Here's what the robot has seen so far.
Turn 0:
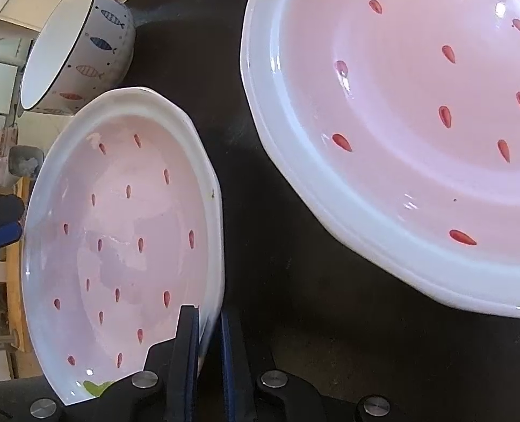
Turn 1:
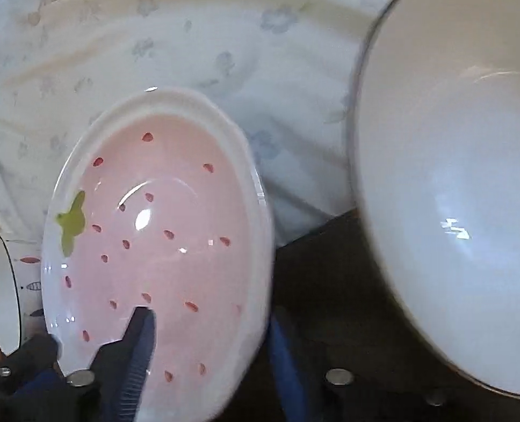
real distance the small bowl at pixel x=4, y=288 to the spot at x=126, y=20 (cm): 27.4
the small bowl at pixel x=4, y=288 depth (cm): 24.7
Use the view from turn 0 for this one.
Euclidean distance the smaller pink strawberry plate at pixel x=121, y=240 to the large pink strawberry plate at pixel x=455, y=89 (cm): 19.3
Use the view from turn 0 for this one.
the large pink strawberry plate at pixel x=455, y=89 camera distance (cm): 10.7
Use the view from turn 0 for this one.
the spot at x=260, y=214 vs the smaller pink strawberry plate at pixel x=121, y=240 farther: smaller pink strawberry plate at pixel x=121, y=240
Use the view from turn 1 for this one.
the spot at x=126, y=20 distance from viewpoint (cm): 21.5
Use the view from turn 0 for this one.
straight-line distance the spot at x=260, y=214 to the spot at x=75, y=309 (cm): 15.4
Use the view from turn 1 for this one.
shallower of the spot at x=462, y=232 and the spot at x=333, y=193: spot at x=462, y=232
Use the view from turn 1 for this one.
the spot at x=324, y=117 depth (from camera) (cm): 14.3
